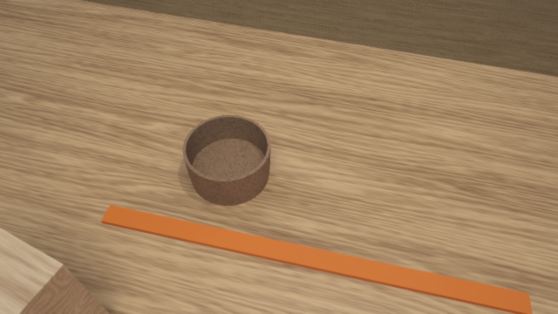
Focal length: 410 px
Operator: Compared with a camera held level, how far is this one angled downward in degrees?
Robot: 51
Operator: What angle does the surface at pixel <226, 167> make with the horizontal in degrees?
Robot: 0
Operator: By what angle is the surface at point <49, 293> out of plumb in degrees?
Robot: 0
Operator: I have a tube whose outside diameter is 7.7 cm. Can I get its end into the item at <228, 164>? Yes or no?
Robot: No.
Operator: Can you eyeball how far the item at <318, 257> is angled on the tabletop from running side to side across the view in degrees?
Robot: 13
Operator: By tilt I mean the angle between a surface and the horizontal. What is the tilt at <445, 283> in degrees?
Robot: 0
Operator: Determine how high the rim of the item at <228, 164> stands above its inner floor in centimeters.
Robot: 2.0
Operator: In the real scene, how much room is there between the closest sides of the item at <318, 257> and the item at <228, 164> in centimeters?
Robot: 1.6
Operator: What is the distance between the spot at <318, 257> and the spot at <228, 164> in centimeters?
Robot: 8.2
